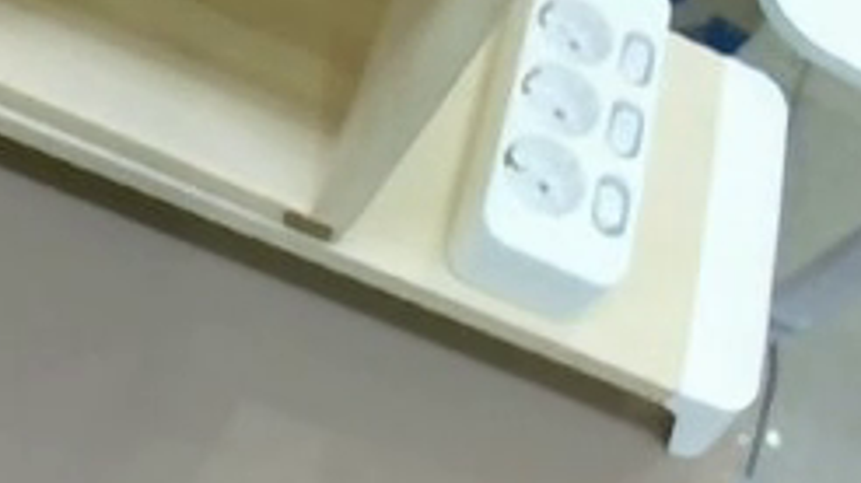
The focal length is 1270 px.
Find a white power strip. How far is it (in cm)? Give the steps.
Pixel: (551, 194)
Edges: (483, 109), (646, 151)
Apparent span = √((646 − 483)² + (151 − 109)²) = 168 px
Physical span ≈ 7.5 cm
Depth = focal length × physical span / apparent span = 1270 × 7.5 / 168 = 56.7 cm
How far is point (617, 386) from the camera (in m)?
0.594
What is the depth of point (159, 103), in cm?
52.0
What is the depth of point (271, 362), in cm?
55.7
